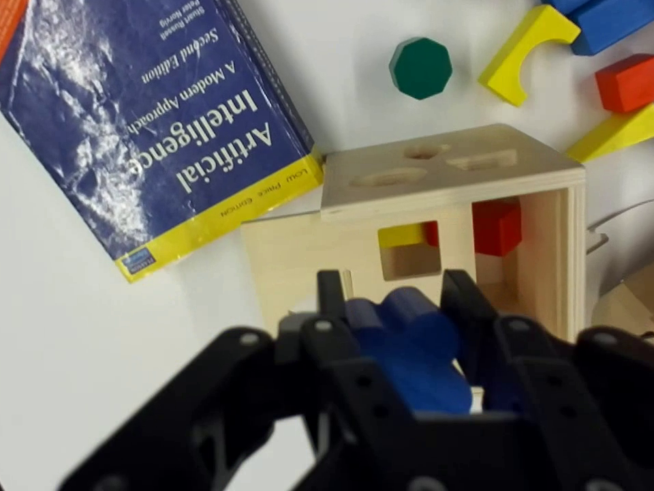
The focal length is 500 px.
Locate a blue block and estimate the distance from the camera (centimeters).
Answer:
(417, 361), 15.4 centimeters

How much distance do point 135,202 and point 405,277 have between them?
215mm

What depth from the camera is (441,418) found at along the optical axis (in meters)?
0.098

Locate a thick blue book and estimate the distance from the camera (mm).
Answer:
[131,129], 360 mm

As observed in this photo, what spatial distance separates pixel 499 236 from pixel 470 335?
224 mm

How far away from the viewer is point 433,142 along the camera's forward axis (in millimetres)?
382

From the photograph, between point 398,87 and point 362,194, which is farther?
point 398,87

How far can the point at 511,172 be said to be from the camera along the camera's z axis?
0.915ft

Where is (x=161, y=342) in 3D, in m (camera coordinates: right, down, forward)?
(-0.165, 0.097, 0.489)

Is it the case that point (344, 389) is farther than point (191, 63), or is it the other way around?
point (191, 63)

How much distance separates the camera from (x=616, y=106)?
0.375m

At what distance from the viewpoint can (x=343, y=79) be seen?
0.391 meters

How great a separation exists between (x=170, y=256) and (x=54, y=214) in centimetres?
13.3

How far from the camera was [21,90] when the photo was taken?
349 mm

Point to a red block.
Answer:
(493, 228)

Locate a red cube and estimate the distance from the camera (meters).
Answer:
[631, 82], 0.361 meters

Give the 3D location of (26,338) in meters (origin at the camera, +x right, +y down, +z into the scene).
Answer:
(-0.305, 0.094, 0.490)

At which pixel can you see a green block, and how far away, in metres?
[420, 67], 0.346 metres

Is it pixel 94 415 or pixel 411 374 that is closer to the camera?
pixel 411 374

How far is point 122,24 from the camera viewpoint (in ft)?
1.091

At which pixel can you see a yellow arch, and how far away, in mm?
(506, 62), 353 mm

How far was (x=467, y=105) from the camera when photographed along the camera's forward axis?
0.396 meters
